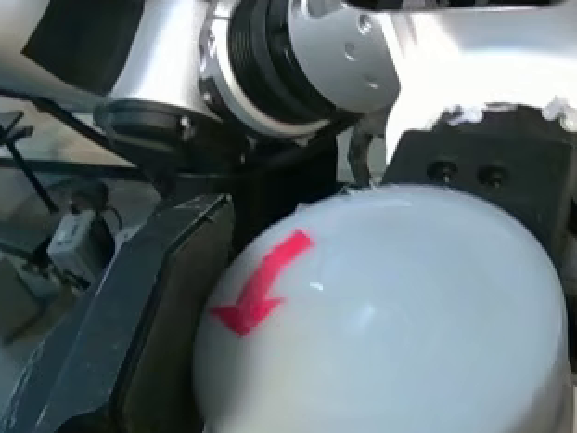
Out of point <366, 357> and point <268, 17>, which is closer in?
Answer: Point <366, 357>.
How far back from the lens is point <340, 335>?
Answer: 10.0 cm.
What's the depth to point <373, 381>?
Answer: 9.4 cm.
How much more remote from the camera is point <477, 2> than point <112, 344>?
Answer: 5.8 cm.
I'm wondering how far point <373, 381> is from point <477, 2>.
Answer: 8.8 cm.
